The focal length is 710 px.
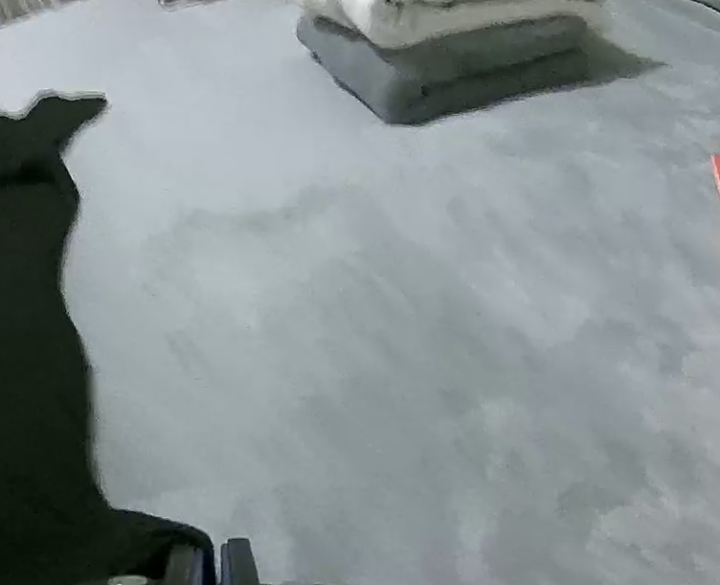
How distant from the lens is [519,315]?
0.734ft

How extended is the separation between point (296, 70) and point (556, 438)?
1.345 ft

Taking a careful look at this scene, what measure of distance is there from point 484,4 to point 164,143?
0.705 ft

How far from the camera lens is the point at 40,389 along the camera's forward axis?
0.222 m

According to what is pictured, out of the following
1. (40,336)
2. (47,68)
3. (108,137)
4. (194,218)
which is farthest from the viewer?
(47,68)

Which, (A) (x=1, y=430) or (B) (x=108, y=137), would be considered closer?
(A) (x=1, y=430)

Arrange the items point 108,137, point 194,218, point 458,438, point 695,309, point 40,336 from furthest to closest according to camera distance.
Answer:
point 108,137, point 194,218, point 40,336, point 695,309, point 458,438

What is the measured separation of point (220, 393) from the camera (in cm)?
21.6

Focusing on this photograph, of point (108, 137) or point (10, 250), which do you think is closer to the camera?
point (10, 250)

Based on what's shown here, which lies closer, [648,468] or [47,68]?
[648,468]

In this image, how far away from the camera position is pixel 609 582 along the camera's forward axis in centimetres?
14.4

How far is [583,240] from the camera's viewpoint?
25.6cm

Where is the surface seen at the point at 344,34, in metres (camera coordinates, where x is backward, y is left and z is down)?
(-0.444, 0.005, -0.168)

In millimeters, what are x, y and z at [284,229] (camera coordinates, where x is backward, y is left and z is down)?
(-303, 32, -27)

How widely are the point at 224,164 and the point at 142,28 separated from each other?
0.572 m

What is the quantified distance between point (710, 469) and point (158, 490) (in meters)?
0.149

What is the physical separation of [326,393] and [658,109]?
0.261 meters

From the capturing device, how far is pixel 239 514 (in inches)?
6.84

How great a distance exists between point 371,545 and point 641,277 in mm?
134

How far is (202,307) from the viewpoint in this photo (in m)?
0.260

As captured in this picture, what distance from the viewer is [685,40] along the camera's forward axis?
0.439 metres

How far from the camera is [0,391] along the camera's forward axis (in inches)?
8.85

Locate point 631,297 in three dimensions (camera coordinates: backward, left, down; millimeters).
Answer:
(-223, -90, 0)
